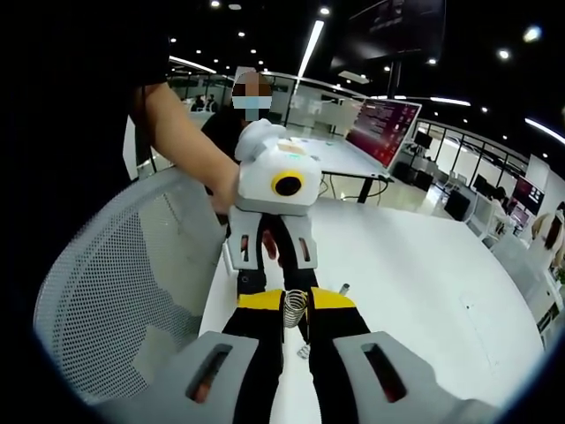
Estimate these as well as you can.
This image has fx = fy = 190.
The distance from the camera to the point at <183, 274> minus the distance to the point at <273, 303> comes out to 152 mm.
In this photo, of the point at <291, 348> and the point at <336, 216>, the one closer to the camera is the point at <291, 348>.
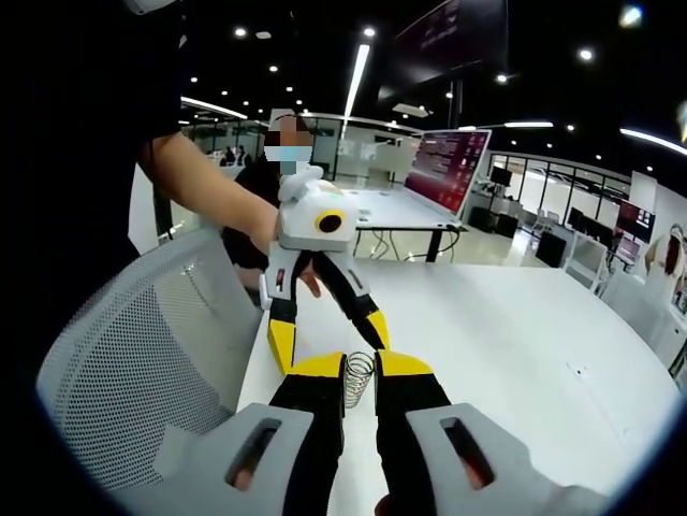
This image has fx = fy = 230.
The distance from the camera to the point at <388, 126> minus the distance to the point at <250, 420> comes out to 5138 mm.
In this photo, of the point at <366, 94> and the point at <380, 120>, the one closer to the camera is the point at <366, 94>.
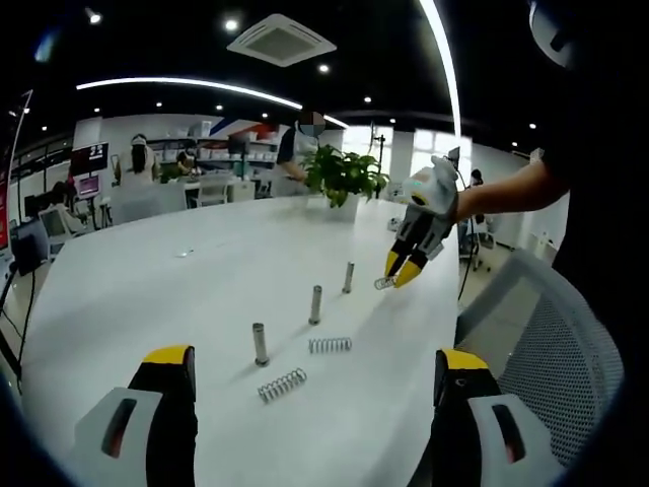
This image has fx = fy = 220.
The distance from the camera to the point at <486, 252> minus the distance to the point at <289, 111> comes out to -1511 mm.
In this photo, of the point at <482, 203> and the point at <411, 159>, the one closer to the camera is the point at <482, 203>.
